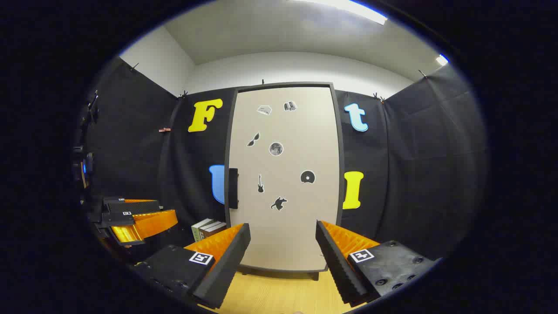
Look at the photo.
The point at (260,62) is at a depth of 1.204 meters.
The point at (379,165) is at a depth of 0.907 meters.
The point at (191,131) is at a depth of 0.941 meters.
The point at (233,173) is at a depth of 0.422 meters.
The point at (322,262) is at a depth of 0.336 meters.
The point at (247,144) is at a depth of 0.445 meters.
